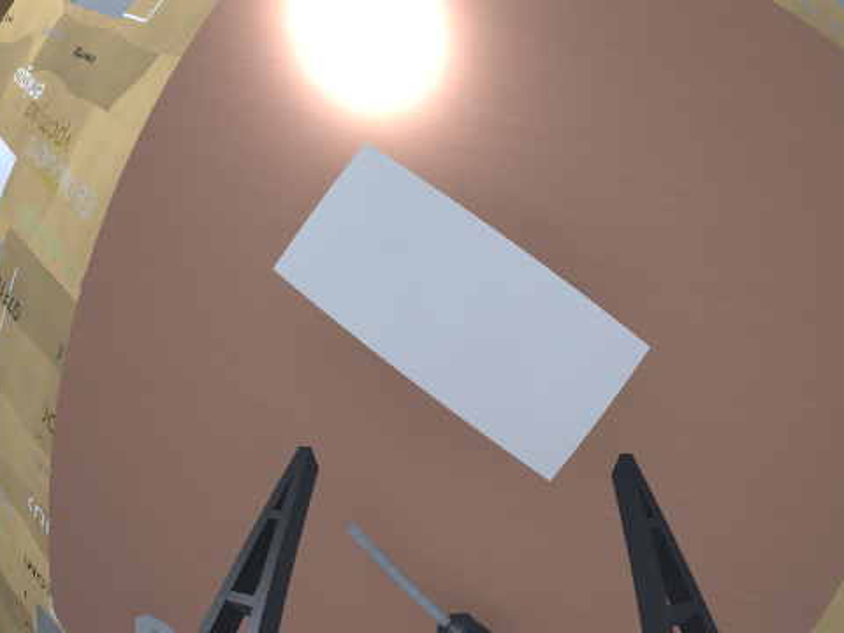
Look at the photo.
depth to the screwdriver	0.114 m
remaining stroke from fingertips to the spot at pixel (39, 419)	0.014 m
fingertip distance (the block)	0.047 m
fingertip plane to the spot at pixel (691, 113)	0.072 m
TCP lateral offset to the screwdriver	left: 0.005 m
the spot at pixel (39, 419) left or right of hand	left
